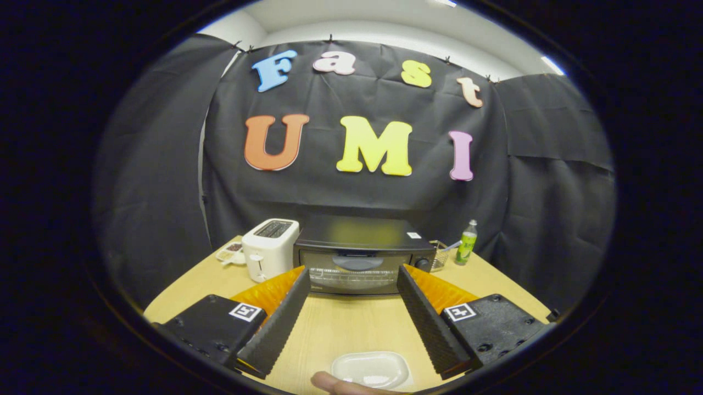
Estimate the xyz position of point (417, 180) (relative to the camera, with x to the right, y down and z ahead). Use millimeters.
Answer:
(287, -132, 795)

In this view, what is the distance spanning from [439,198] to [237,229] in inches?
40.26

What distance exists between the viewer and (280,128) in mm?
721

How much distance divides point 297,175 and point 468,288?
82.8 cm

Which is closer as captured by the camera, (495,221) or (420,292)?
(420,292)

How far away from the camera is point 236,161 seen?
70.3cm

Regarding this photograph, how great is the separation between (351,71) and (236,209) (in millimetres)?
1037

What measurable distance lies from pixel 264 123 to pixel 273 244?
2.249 feet

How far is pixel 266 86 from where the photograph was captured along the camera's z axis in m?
0.684

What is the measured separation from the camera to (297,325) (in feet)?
0.973

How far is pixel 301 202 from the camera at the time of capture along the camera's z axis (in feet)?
2.477

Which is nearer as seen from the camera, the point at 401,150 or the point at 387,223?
the point at 387,223

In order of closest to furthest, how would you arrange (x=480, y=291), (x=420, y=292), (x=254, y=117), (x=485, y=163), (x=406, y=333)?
(x=420, y=292) < (x=406, y=333) < (x=480, y=291) < (x=254, y=117) < (x=485, y=163)

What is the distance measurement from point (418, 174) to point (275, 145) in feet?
2.226

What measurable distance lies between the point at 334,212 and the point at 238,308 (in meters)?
0.710

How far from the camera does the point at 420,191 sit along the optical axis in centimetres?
79.9

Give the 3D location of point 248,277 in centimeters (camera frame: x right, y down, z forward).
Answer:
(-32.2, 25.2, 43.1)

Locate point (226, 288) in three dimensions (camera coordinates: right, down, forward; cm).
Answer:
(-36.2, 26.8, 35.1)

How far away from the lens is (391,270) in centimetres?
39.5

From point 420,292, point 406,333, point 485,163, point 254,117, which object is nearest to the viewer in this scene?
point 420,292

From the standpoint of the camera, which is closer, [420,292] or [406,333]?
[420,292]

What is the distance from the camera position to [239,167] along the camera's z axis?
27.95 inches

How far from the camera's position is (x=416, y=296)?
0.097m
